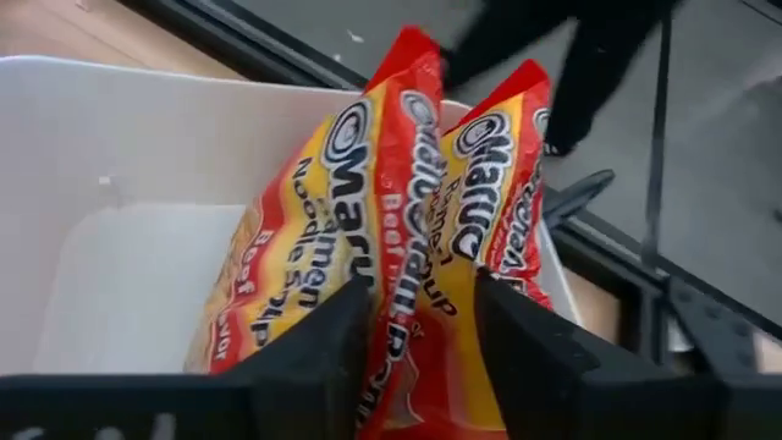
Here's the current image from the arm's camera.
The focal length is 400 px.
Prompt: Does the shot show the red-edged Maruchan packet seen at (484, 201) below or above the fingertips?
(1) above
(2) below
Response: 1

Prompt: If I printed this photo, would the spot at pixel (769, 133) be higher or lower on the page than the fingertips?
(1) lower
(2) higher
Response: 2

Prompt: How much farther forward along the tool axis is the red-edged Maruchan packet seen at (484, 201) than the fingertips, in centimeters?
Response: 0.6 centimeters

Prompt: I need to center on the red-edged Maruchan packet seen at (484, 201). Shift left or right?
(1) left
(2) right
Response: 2

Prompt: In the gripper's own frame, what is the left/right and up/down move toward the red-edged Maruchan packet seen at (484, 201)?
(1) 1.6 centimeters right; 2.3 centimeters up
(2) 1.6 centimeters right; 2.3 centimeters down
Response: 1

